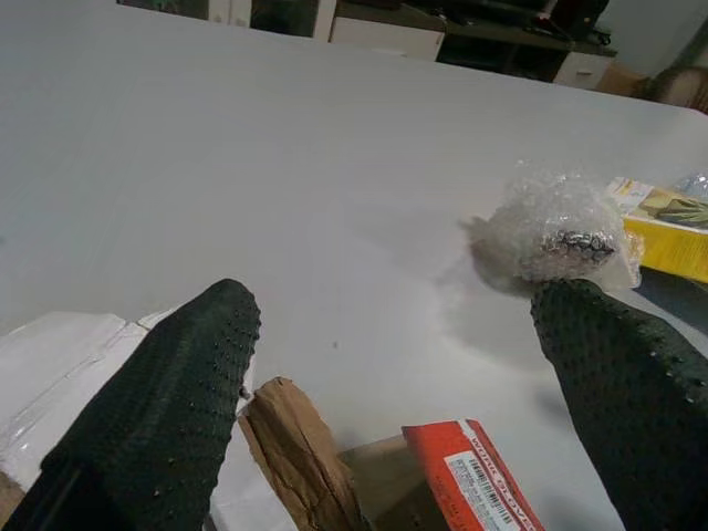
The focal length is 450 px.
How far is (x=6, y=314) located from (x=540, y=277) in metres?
0.289

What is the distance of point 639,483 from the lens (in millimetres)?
67

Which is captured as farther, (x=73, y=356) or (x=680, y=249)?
(x=680, y=249)

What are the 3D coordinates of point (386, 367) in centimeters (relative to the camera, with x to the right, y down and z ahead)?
(1.4, 5.1, 22.1)

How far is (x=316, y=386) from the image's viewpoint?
0.204m

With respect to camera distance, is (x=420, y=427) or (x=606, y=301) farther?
(x=420, y=427)

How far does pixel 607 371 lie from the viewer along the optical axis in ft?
0.252

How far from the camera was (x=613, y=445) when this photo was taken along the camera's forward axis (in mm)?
74

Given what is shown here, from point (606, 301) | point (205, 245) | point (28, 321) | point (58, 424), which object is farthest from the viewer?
point (205, 245)

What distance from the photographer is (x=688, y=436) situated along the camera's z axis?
6.1cm

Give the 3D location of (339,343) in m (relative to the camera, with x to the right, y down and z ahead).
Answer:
(-0.009, 0.039, 0.225)

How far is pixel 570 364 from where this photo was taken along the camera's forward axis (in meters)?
0.089

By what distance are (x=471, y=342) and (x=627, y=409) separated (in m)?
0.180

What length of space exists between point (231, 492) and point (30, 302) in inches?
5.13

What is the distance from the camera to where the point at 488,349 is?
9.76 inches

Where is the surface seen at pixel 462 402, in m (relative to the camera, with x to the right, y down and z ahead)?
(0.051, 0.066, 0.215)

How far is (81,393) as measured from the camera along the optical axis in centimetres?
15.4

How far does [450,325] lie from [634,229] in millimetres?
186

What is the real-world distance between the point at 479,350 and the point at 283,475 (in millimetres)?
132

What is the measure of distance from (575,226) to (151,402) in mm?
262

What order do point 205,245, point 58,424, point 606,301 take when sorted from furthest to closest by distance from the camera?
1. point 205,245
2. point 58,424
3. point 606,301

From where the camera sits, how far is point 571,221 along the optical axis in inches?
10.49
